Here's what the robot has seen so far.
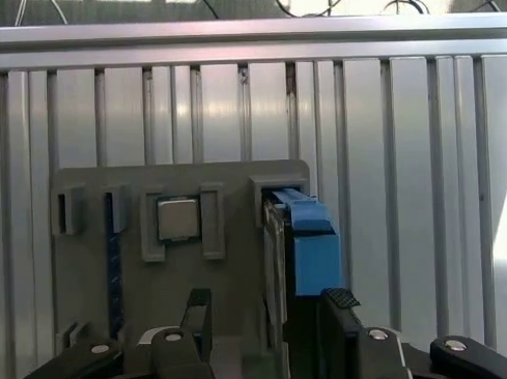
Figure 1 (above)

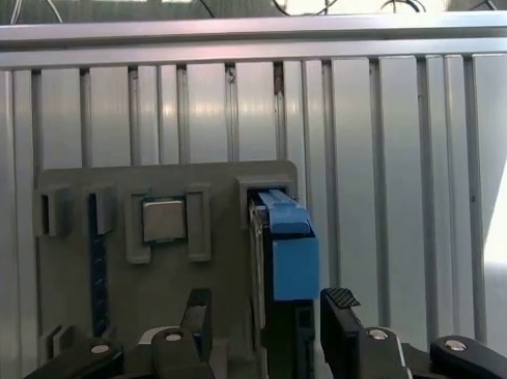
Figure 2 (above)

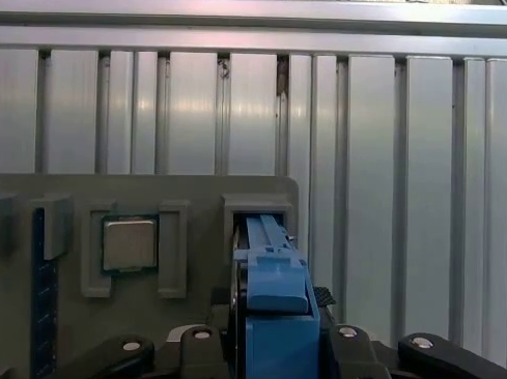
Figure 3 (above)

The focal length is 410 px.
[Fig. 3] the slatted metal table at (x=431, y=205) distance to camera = 28 cm.
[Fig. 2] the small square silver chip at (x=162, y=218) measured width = 3 cm.
